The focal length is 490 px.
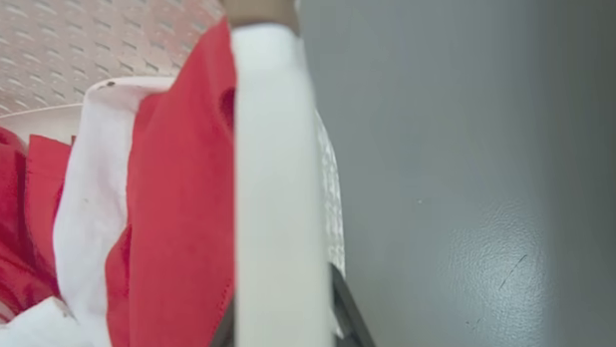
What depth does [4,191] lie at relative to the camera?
0.18 meters

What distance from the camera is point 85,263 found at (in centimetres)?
15.7

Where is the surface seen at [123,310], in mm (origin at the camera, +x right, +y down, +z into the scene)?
(-57, 42, 144)

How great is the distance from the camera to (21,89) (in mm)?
203

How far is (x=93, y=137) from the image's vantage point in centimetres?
17.3

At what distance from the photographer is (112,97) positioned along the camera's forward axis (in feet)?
0.59

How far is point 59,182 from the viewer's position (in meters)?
0.18

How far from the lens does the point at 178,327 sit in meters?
0.13

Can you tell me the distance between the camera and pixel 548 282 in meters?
0.24

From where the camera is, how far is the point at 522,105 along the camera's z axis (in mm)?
256
